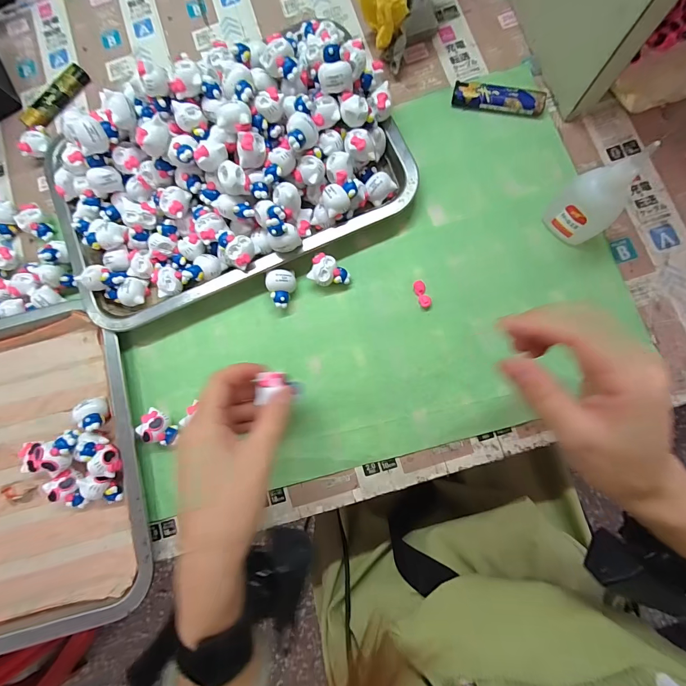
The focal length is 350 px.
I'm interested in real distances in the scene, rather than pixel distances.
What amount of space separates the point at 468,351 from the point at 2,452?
1.390 ft

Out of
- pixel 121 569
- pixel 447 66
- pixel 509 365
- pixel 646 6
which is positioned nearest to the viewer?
pixel 509 365

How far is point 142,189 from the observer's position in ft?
1.014

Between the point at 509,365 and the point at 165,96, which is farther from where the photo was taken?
the point at 165,96

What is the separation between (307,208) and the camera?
31.0 centimetres

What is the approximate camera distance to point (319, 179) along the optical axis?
0.287 meters

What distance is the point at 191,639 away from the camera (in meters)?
0.193

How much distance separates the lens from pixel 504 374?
18.9 centimetres

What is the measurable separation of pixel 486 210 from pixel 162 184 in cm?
28.4

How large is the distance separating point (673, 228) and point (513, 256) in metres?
0.133

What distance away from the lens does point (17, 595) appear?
30.1 centimetres

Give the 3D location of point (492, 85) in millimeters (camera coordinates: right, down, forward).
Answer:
(135, -232, 316)

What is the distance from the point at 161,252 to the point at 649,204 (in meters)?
0.422

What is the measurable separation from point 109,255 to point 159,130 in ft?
0.374

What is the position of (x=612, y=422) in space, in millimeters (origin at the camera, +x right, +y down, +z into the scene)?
(130, 38, 169)

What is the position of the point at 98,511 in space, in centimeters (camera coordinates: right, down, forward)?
(-21.1, 14.6, 30.3)

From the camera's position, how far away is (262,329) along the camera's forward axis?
312 millimetres

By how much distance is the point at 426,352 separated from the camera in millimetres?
297

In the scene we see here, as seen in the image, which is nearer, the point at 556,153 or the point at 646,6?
the point at 646,6

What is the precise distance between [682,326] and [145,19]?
0.592m

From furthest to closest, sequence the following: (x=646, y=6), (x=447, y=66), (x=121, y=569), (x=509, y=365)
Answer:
(x=447, y=66), (x=121, y=569), (x=646, y=6), (x=509, y=365)

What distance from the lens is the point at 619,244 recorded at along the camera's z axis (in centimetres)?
29.7

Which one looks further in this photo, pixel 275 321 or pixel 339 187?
pixel 275 321
